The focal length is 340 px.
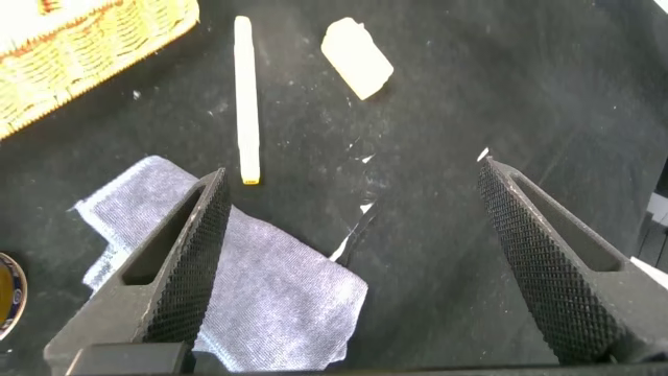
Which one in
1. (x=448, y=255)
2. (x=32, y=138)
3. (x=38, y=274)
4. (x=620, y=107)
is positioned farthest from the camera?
(x=620, y=107)

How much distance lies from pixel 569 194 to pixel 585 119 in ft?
0.374

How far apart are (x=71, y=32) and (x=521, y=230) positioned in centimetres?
26.5

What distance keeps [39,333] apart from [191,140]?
0.155 m

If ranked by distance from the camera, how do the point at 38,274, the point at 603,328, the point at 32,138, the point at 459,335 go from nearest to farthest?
the point at 603,328, the point at 38,274, the point at 32,138, the point at 459,335

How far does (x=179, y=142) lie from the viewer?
0.855 feet

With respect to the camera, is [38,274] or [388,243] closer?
[38,274]

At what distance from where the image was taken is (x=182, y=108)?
0.270m

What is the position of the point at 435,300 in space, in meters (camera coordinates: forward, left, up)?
(0.279, -0.090, -0.094)

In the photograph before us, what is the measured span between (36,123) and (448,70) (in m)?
0.371

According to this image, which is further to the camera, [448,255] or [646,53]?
[646,53]

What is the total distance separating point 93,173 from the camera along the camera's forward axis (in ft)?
0.776

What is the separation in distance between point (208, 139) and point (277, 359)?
6.66 inches

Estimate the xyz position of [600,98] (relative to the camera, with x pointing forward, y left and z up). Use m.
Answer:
(0.426, -0.349, 0.112)

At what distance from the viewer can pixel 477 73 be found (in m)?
0.378

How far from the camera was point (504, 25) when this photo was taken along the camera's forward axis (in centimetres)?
41.6

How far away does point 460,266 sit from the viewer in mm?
296

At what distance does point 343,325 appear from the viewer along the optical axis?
0.732ft

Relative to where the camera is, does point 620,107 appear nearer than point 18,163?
No

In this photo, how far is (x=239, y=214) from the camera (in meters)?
0.234

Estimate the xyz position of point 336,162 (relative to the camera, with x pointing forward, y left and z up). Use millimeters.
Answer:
(294, -8, 21)

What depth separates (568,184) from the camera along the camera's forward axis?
36.4 centimetres

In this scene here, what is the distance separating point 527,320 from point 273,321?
0.754ft
